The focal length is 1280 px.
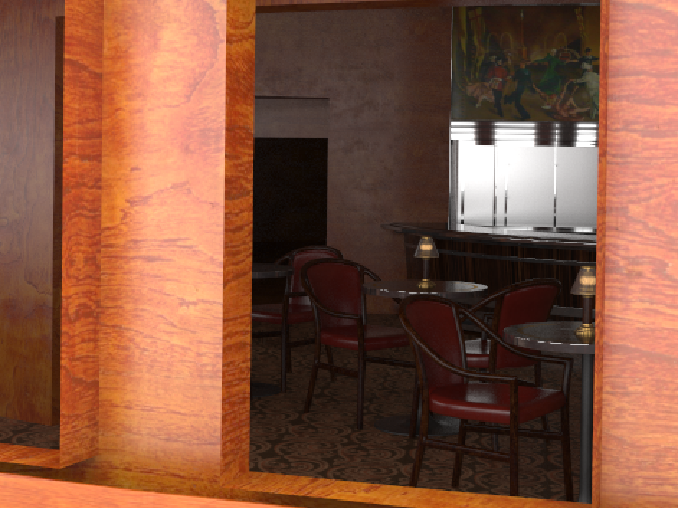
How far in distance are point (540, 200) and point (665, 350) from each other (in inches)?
477

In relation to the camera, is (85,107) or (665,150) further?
(85,107)

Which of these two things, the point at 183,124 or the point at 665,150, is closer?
the point at 665,150

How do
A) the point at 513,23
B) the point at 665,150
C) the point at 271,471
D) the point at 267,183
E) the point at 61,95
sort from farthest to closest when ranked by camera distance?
the point at 267,183 → the point at 513,23 → the point at 61,95 → the point at 271,471 → the point at 665,150

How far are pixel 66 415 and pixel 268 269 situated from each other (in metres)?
4.25

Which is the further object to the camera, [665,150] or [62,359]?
[62,359]

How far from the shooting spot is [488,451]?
15.8 feet

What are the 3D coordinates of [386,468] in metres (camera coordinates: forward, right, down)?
(5.69, 0.21, 0.94)

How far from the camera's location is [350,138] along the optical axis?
14502 millimetres

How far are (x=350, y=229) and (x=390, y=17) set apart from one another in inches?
96.4

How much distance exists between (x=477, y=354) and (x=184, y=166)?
10.5ft

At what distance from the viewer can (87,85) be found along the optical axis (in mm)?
3114

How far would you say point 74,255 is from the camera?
310 cm

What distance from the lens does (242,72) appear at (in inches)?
116

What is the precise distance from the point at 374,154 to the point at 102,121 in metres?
11.4

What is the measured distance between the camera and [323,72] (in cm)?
1446

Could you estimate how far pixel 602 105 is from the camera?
2655 mm

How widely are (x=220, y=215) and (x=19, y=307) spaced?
3.80 metres

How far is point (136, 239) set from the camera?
125 inches

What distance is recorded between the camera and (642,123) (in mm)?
2732

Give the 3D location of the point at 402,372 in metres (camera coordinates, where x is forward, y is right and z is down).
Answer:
(8.24, 0.41, 0.75)

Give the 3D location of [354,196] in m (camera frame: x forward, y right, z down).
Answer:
(14.55, 0.18, -0.66)

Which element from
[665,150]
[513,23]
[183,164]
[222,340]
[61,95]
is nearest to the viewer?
[665,150]
